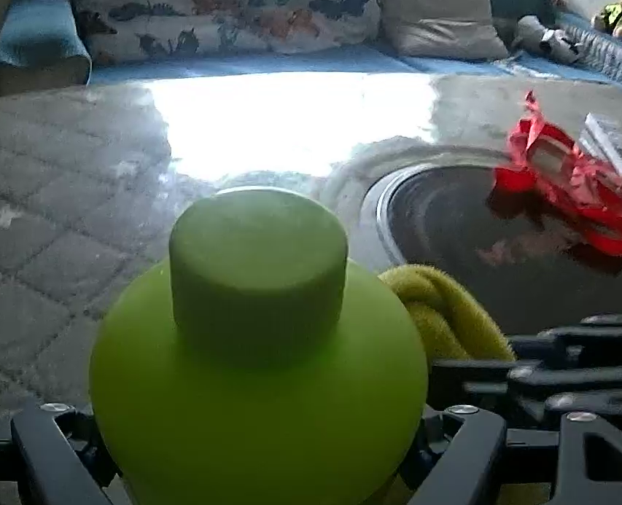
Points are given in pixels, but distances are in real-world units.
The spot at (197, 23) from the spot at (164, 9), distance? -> Somewhere around 11.9cm.
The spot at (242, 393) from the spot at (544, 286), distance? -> Somewhere around 29.3cm.
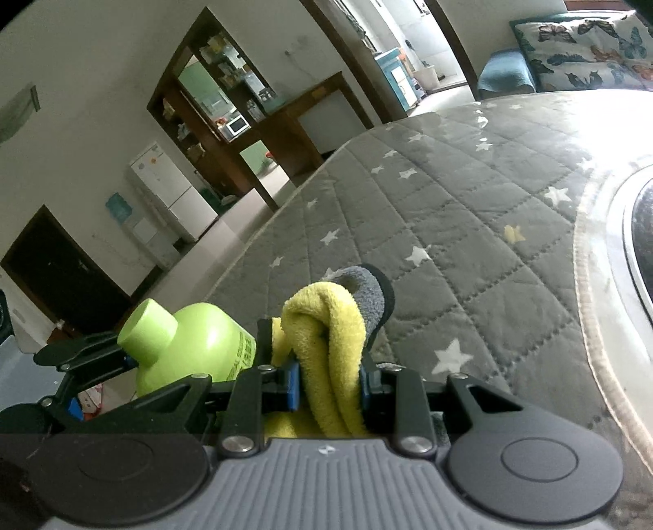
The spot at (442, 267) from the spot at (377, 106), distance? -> Somewhere around 225.7cm.
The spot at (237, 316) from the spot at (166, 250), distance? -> Somewhere around 395.7cm.
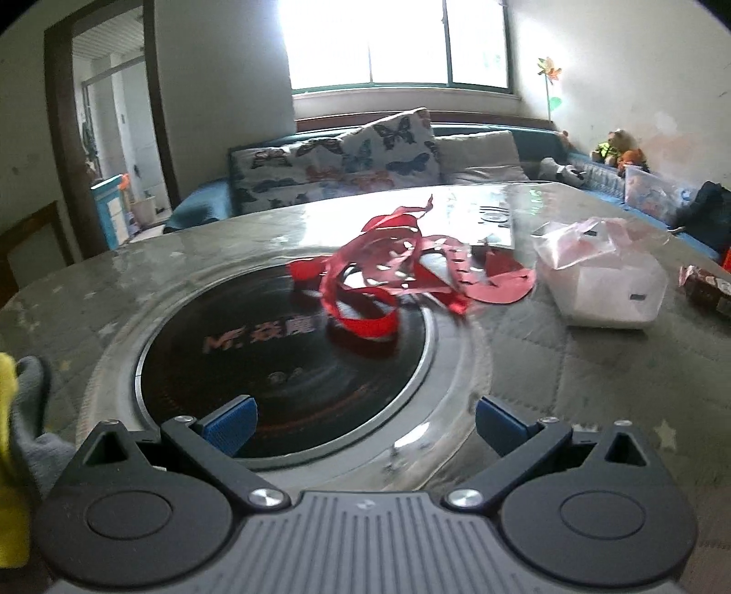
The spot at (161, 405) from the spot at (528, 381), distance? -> Somewhere around 22.9cm.
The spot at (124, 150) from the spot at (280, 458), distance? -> Somewhere around 442.7cm.
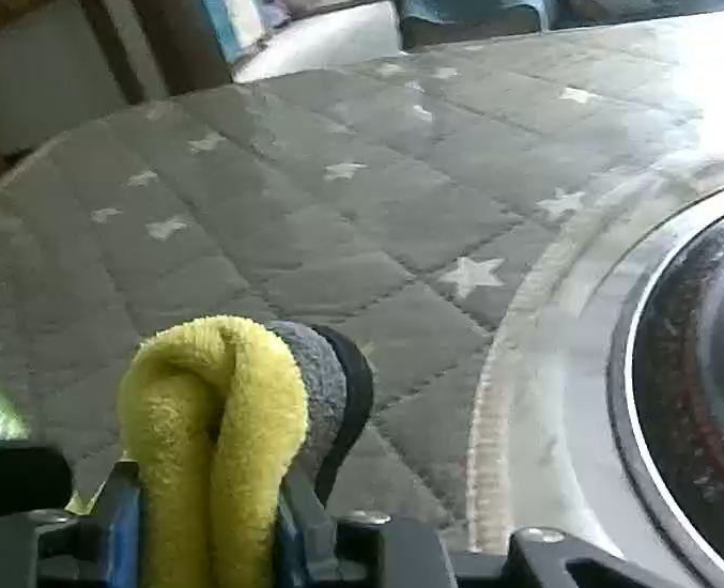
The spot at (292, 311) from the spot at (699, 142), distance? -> Somewhere around 20.5cm.
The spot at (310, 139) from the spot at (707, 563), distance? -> Somewhere around 35.4cm.
